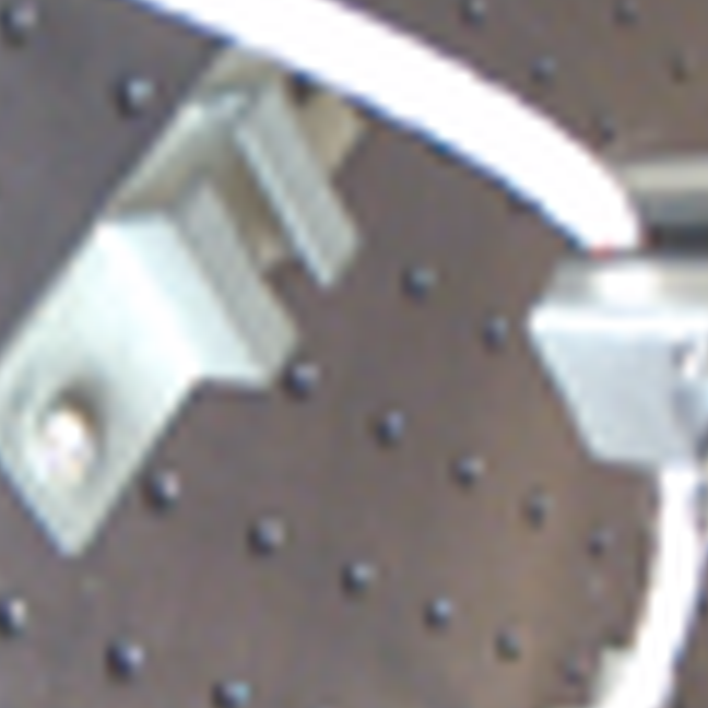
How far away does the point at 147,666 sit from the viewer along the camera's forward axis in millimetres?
229

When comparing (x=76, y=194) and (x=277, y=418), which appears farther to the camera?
(x=277, y=418)

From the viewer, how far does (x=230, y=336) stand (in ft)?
0.691

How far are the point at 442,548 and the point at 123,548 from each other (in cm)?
8.1

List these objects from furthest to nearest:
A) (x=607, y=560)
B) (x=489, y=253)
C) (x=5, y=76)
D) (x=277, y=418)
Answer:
(x=607, y=560), (x=489, y=253), (x=277, y=418), (x=5, y=76)

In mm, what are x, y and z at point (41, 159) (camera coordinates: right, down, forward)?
(-55, -26, 214)

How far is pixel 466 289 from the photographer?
280 mm

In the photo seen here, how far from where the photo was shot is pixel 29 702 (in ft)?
0.704

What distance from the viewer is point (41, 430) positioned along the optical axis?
0.210 m

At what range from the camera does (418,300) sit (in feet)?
0.890

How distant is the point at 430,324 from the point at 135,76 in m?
0.082

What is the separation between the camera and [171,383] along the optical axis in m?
0.229

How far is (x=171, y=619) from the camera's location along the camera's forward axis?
233 millimetres

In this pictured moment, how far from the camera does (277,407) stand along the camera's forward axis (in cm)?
24.7

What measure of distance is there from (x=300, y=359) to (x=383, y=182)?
0.115ft

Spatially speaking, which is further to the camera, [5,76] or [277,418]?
[277,418]

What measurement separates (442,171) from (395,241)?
0.019 m

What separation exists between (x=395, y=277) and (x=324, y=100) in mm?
35

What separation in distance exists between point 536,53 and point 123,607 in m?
0.141

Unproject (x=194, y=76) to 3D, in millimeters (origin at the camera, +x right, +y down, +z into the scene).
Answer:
(-31, -40, 234)

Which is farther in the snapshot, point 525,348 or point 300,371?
point 525,348

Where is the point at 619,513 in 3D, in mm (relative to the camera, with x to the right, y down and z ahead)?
(69, 31, 316)

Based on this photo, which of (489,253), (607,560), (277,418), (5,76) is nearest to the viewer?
(5,76)
